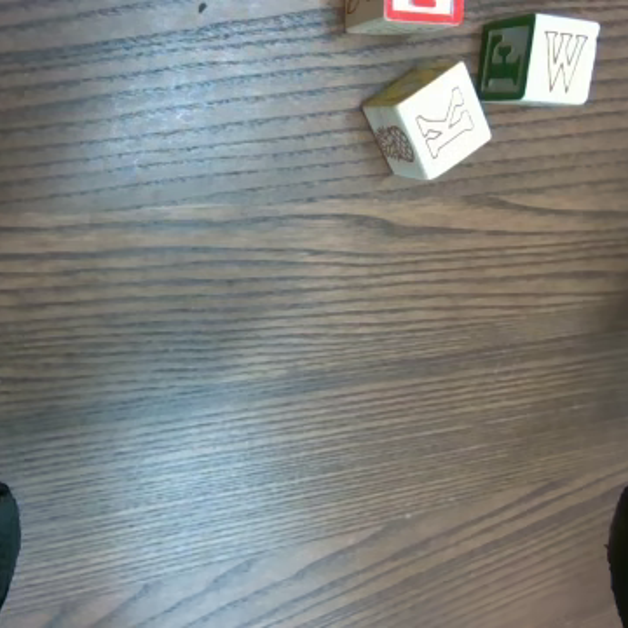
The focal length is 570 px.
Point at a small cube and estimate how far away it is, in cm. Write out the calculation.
Position in the image: (426, 116)
Opposite edges: (381, 145), (476, 98)
Size in pixels = √((476 − 381)² + (145 − 98)²) = 106 px
Real size ≈ 3.7 cm
Depth = focal length × real size ÷ size in pixels = 570 × 3.7 ÷ 106 = 19.9 cm
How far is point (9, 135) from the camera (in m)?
0.178
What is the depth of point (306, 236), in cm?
22.4
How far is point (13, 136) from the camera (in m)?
0.179
